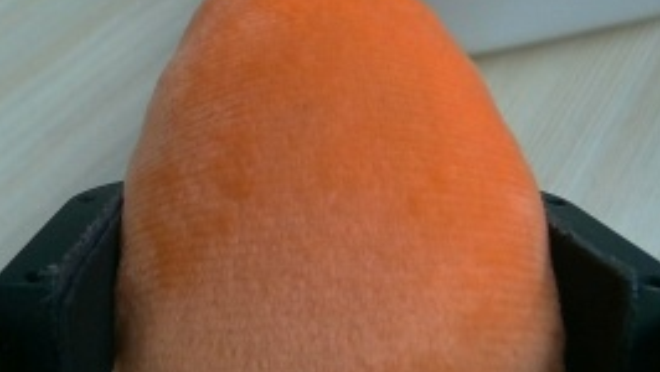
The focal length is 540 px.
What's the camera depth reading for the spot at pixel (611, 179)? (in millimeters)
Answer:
205
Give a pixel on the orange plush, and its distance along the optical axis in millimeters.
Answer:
(336, 259), 68 millimetres
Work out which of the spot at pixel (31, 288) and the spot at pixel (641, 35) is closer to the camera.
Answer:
spot at pixel (31, 288)
